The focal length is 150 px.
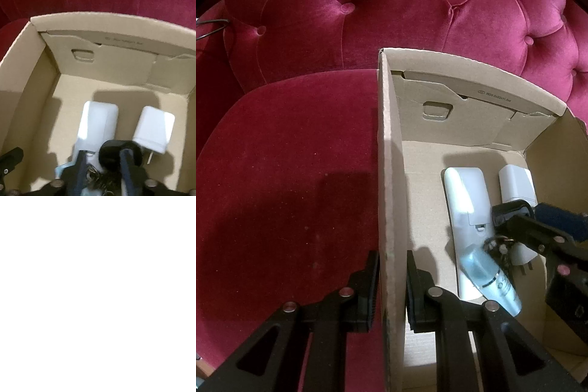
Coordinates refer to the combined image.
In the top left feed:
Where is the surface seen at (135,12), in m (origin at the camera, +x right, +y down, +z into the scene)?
(0.082, -0.198, 0.298)

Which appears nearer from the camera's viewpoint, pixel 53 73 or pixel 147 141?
pixel 147 141

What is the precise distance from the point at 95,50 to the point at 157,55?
0.235 feet

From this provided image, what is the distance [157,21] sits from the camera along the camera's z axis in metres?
0.114

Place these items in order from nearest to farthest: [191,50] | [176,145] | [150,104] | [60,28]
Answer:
[191,50] < [60,28] < [176,145] < [150,104]

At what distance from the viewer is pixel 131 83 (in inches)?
8.26

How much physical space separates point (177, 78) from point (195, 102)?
40mm

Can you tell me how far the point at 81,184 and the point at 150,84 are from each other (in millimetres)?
162

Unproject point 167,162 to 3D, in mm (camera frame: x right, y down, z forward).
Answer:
(89, 80, 164)

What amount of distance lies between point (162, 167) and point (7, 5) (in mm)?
597

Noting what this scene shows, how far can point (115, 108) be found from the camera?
189mm

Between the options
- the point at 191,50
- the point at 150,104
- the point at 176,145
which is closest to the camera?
the point at 191,50

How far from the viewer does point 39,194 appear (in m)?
0.065

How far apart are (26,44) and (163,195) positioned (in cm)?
18.0

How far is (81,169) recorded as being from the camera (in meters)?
0.095

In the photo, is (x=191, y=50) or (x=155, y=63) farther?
(x=155, y=63)

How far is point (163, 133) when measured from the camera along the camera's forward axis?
6.10 inches

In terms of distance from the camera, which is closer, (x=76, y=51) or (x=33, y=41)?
(x=33, y=41)

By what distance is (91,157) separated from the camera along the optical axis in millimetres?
162

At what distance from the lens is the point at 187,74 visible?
158 mm

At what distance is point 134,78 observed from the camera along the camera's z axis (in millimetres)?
200

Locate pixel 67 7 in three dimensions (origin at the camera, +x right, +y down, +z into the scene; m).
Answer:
(-0.081, -0.242, 0.343)

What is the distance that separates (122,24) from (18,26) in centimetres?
38.9
